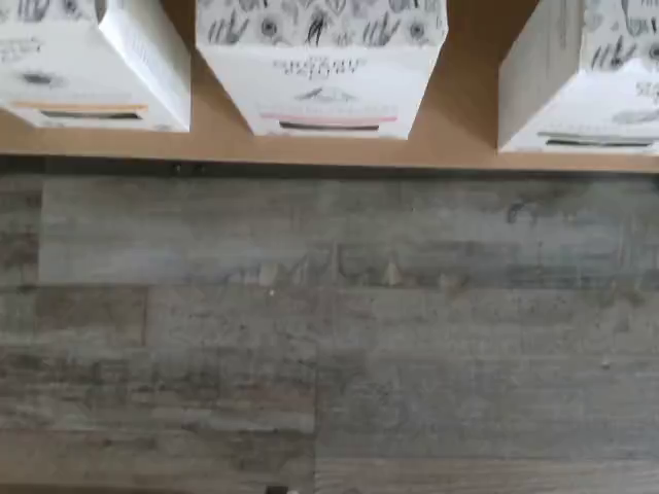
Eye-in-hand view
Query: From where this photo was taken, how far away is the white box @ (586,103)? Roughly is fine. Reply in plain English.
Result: It's roughly 14 inches from the lens.
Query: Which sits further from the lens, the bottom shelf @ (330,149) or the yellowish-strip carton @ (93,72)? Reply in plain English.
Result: I'd go with the bottom shelf.
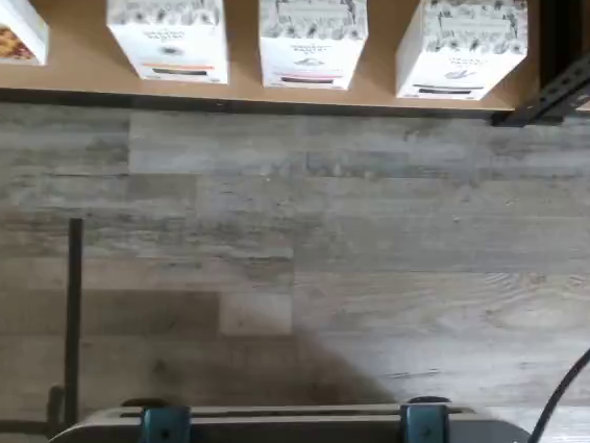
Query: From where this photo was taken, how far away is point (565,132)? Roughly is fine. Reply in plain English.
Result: It's roughly 38 inches from the lens.
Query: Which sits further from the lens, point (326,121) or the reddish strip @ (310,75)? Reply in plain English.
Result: I'd go with point (326,121).
